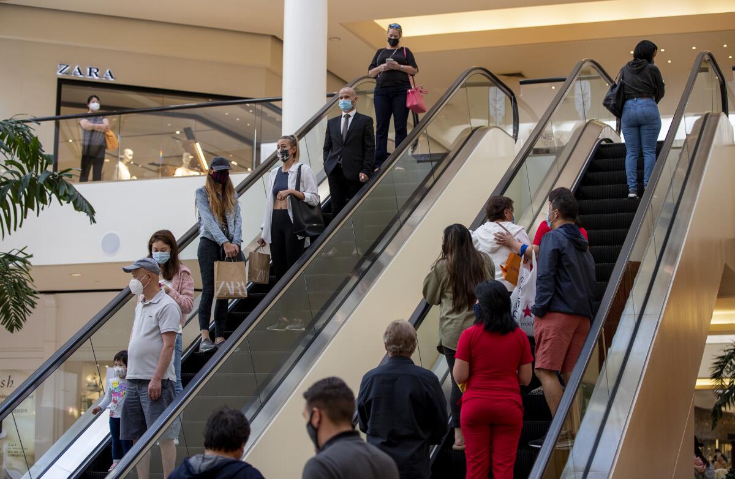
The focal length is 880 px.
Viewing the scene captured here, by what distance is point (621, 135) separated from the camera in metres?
12.4

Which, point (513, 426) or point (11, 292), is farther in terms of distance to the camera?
point (11, 292)

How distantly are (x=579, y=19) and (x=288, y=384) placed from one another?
46.4ft

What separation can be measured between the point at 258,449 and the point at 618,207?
181 inches

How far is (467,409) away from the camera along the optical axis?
4.64 meters

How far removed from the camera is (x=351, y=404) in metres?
2.97

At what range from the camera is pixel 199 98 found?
1775 centimetres

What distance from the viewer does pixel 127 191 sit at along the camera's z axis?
12461 millimetres

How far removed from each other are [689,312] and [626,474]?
8.60ft

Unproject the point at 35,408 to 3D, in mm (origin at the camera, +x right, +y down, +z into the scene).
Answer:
(-2350, 1194, 6227)

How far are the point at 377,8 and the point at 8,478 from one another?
12214 mm

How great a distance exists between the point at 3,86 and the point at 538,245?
484 inches

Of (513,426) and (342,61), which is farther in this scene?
(342,61)

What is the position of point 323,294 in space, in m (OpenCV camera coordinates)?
(-0.35, 0.44, 7.02)

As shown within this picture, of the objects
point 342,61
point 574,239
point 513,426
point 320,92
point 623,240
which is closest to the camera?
point 513,426

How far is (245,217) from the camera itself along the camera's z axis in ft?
28.3

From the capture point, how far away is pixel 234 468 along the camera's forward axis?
10.9ft

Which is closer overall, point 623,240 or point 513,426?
point 513,426

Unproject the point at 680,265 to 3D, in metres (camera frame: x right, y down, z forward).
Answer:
(2.65, 0.22, 7.47)

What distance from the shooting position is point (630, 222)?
27.3 ft

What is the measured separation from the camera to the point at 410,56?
370 inches

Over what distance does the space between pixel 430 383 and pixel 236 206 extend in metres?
3.35

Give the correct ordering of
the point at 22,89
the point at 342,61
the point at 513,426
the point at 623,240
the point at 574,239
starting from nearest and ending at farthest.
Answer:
the point at 513,426
the point at 574,239
the point at 623,240
the point at 22,89
the point at 342,61
